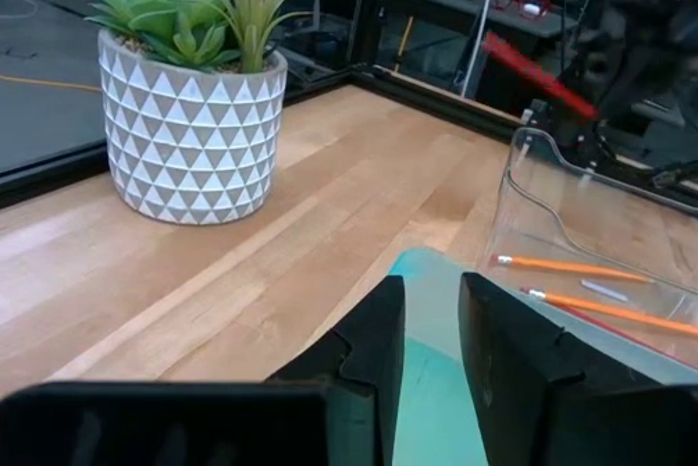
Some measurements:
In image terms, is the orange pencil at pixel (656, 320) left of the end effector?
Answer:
No.
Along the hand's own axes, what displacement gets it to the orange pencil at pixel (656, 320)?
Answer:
Right 22.6 centimetres, down 16.5 centimetres, forward 24.8 centimetres.
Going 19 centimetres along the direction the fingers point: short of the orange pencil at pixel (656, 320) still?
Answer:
Yes.
